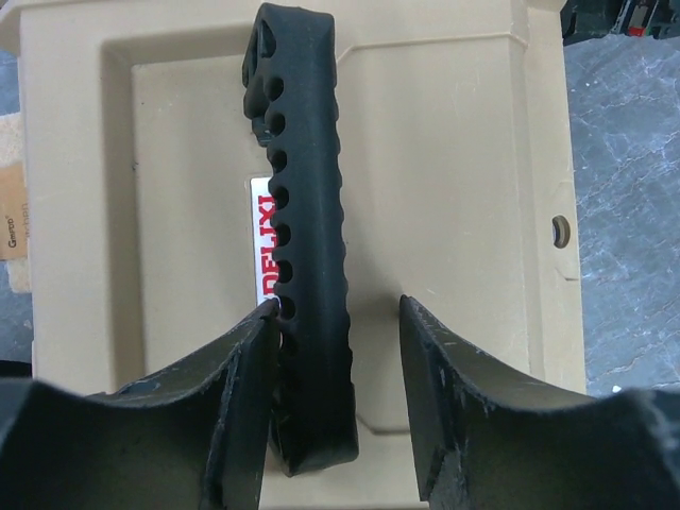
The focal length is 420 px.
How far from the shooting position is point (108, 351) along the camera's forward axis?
6.24 inches

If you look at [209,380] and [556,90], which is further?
[556,90]

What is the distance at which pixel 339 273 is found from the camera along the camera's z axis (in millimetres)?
126

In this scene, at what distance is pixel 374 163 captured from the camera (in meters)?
0.154

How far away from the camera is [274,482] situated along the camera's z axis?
0.487 ft

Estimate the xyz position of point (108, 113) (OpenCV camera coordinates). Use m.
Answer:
(-0.092, -0.055, 0.159)

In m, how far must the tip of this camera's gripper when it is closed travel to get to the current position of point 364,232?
0.030

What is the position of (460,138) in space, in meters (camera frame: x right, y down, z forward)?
(0.041, -0.043, 0.151)

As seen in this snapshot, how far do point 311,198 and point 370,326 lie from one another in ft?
0.177

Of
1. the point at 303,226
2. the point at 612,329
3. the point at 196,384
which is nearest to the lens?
the point at 196,384

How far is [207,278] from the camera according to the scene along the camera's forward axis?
0.157 meters

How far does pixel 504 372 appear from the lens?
0.084 metres

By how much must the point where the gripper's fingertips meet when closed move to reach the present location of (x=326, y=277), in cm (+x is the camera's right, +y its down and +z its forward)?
(-0.4, -1.3, -2.6)

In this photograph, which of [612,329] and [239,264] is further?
[612,329]

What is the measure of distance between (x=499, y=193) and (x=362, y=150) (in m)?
0.052

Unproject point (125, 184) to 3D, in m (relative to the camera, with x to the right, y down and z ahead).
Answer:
(-0.086, -0.028, 0.161)

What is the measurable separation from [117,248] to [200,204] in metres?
0.036

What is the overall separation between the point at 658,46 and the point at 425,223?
0.365 meters

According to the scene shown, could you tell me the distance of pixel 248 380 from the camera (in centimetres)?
9.7

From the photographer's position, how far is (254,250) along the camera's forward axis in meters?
0.157

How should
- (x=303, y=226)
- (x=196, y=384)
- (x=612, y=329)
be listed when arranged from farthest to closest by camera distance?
(x=612, y=329)
(x=303, y=226)
(x=196, y=384)

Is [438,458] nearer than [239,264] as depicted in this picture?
Yes

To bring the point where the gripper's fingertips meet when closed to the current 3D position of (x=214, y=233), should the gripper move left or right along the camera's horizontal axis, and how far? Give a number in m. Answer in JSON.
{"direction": "left", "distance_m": 0.048}

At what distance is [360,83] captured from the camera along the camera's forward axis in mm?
154

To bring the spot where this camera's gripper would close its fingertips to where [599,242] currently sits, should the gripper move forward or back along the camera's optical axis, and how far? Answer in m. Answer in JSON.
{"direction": "forward", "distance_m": 0.211}

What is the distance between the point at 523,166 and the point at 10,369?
0.443 metres

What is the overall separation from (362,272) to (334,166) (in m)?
0.042
